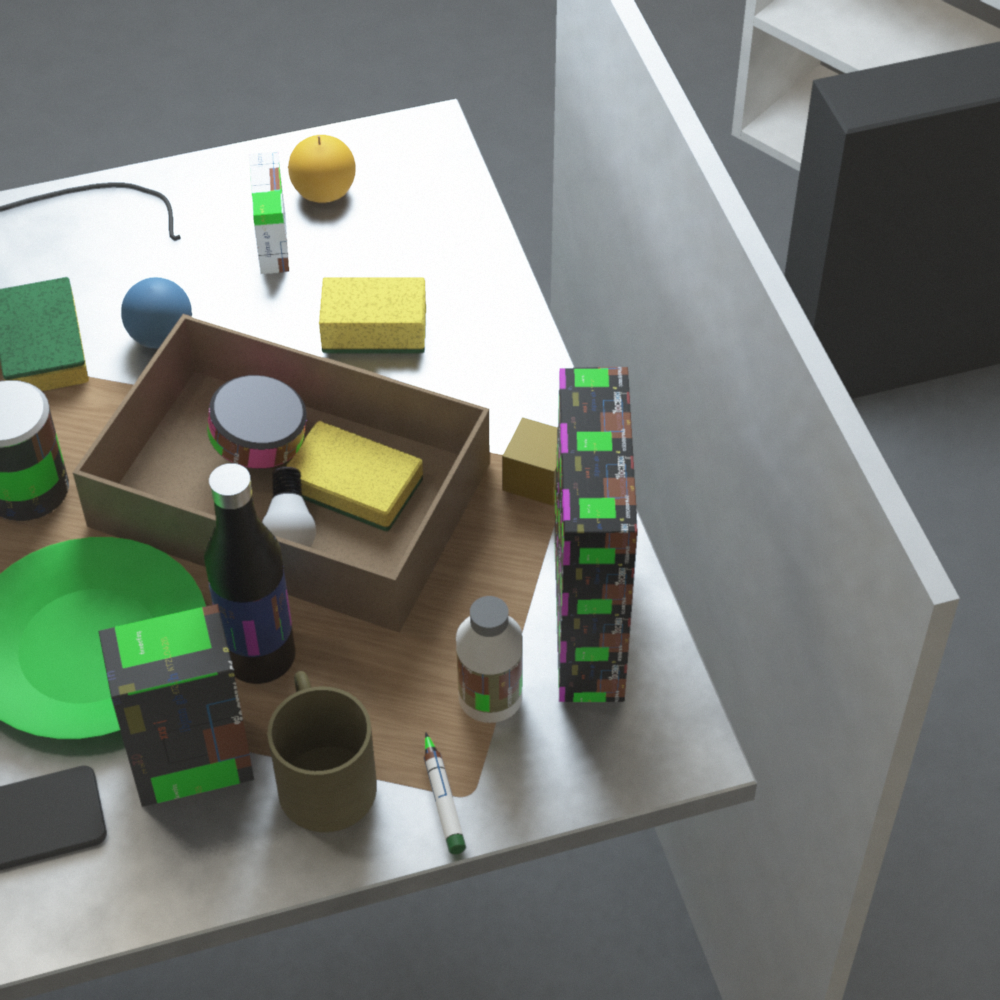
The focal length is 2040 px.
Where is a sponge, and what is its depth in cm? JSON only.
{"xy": [41, 335], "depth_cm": 188.6}
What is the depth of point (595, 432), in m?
1.549
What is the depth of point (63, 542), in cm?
174.8
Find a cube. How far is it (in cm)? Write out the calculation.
Location: (531, 461)
Opposite edges: (528, 498), (530, 419)
Size in pixels = sqrt((530 - 528)^2 + (498 - 419)^2) = 79 px
Real size: about 7.0 cm
Distance from the camera = focal length * real size / size in pixels = 2040 * 7.0 / 79 = 180.8 cm
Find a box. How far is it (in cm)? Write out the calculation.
Location: (177, 704)
Opposite edges: (117, 719), (237, 692)
Size in pixels = sqrt((237 - 117)^2 + (719 - 692)^2) = 123 px
Real size: about 9.0 cm
Distance from the camera = focal length * real size / size in pixels = 2040 * 9.0 / 123 = 149.3 cm
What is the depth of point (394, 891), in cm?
158.1
